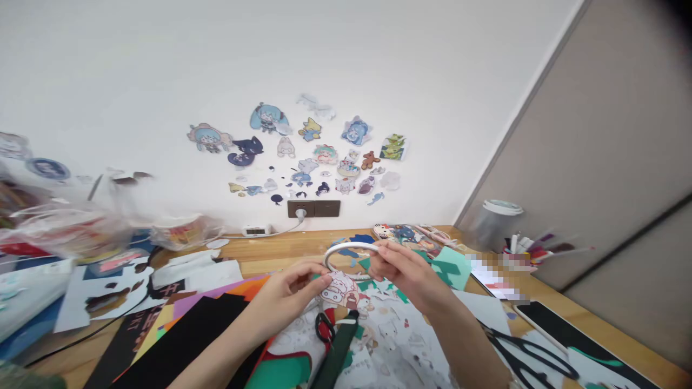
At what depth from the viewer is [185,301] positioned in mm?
311

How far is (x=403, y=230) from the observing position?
23.46 inches

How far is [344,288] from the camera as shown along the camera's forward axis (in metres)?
0.212

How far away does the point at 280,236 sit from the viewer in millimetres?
597

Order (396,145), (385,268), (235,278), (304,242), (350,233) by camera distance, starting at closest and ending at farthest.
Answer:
(385,268), (235,278), (396,145), (304,242), (350,233)

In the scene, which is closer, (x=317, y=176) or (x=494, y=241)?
(x=317, y=176)

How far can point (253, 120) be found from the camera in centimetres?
40.5

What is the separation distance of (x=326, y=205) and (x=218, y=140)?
36.8 centimetres

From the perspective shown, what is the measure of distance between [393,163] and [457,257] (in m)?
0.414

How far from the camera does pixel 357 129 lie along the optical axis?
0.467 m

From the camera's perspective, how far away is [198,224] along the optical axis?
0.475 m

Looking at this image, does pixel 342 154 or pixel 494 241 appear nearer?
pixel 342 154

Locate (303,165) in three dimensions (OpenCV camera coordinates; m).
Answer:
(-0.121, -0.112, 0.489)

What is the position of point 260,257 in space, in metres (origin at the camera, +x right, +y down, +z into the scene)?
(-0.241, 0.235, 0.482)

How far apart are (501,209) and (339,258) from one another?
21.11 inches

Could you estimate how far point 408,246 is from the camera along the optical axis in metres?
0.538

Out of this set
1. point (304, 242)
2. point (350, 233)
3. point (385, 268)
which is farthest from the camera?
point (350, 233)

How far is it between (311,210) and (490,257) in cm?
60.3

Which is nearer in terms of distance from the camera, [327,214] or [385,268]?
[385,268]

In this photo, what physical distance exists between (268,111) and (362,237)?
56.9cm

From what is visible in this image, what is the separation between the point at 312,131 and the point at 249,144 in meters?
0.167

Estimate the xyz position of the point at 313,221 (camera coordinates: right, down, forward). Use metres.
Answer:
(-0.117, 0.125, 0.609)

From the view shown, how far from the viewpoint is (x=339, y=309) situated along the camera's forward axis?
13.89 inches
